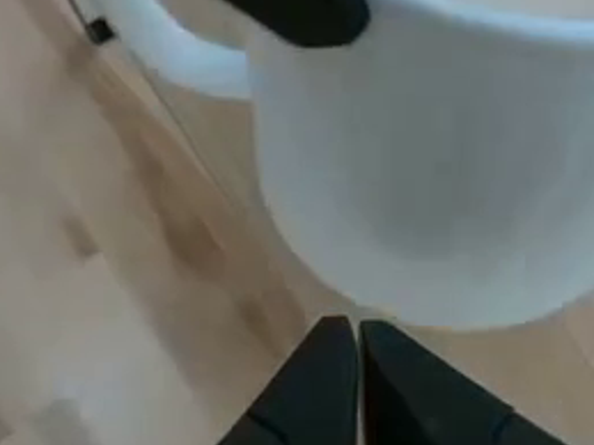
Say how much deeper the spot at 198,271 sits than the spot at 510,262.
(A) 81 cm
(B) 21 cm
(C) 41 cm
(B)
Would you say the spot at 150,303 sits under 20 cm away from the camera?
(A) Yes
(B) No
(B)
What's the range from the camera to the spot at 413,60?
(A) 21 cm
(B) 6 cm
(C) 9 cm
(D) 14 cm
(C)
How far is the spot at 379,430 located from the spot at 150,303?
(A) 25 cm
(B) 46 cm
(A)
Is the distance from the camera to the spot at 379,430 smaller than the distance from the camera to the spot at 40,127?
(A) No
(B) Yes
(B)
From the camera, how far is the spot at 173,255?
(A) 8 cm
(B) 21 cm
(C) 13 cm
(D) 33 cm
(D)
